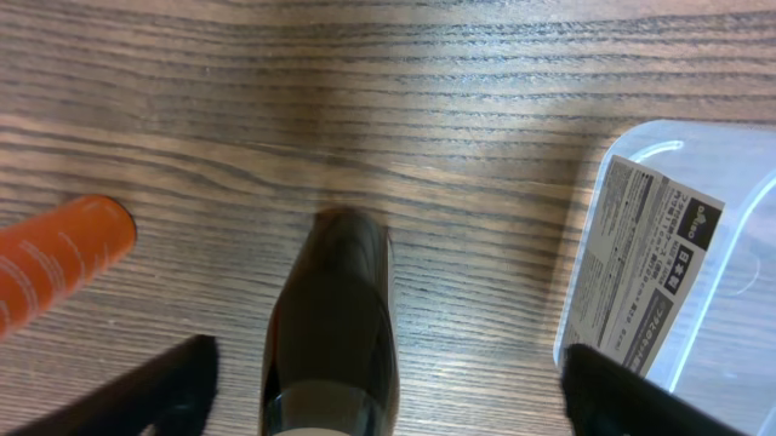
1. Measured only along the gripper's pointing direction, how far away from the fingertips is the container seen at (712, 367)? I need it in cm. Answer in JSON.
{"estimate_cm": 5.8}
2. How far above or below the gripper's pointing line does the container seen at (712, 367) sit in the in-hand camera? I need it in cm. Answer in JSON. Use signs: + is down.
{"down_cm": 6.5}
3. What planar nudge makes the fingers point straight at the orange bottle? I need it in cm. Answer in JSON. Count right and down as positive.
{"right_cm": -10.0, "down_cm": -1.2}
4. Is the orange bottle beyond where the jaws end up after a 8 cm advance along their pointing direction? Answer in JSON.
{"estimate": false}
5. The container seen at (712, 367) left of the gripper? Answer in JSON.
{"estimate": false}
